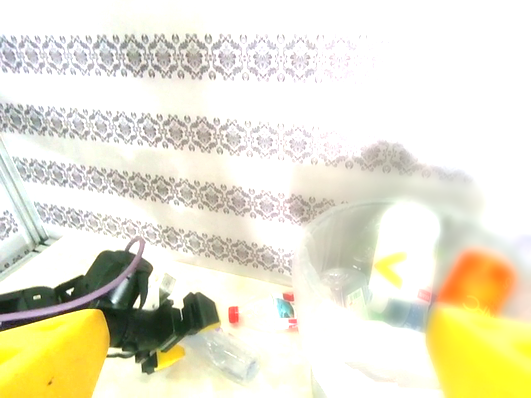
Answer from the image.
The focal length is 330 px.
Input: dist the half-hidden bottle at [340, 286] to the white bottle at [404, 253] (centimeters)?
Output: 8.2 cm.
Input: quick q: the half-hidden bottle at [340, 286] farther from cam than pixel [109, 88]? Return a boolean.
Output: False
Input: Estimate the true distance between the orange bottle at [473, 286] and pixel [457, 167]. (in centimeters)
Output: 21.0 cm.
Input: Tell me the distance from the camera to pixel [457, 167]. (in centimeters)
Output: 49.1 cm.
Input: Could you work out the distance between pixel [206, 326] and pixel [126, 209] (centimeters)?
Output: 42.2 cm.
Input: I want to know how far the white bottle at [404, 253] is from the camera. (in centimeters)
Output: 35.5 cm.
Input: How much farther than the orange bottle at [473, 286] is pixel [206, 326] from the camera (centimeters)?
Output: 12.6 cm.
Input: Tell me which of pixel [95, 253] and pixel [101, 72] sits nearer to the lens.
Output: Pixel [101, 72].
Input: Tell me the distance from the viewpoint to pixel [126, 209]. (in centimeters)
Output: 77.9 cm.
